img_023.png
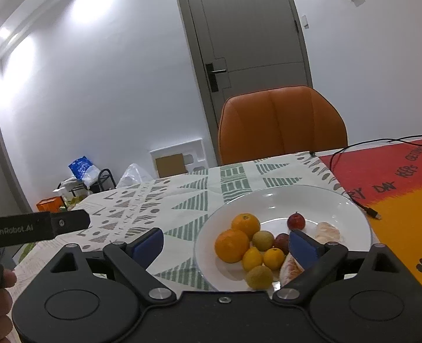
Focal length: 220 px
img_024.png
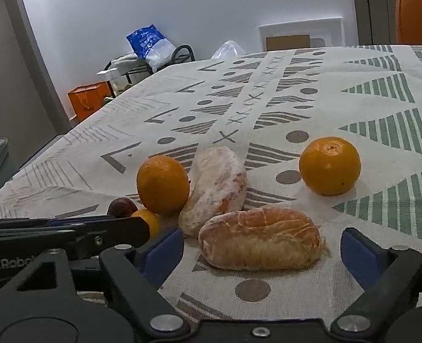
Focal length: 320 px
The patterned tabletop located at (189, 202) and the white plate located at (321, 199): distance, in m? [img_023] 0.245 metres
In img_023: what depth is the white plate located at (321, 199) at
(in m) 0.277 metres
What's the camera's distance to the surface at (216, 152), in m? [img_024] 0.254 metres
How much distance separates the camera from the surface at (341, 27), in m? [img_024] 1.408 metres
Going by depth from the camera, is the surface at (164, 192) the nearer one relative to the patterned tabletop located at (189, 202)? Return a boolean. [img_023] False
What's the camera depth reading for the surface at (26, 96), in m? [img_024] 2.351 metres
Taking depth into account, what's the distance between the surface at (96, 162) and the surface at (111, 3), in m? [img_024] 2.067 metres
